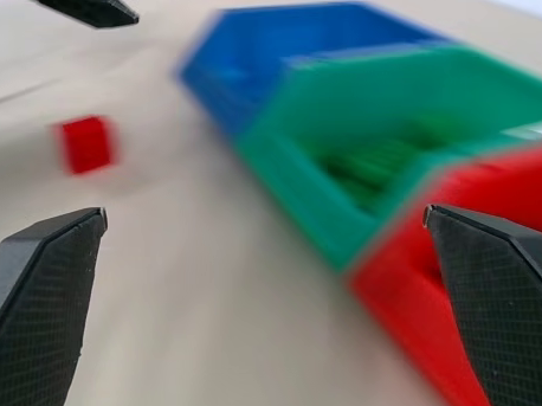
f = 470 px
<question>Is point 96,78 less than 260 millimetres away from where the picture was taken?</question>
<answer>no</answer>
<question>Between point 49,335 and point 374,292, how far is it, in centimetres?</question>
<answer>Straight line: 16 centimetres.</answer>
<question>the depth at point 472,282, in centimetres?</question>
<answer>I'd say 9 centimetres.</answer>
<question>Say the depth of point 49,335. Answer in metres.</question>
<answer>That's 0.07 metres.</answer>
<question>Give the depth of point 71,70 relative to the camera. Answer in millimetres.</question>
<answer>About 442 millimetres from the camera.</answer>
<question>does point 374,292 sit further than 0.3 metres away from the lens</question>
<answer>no</answer>
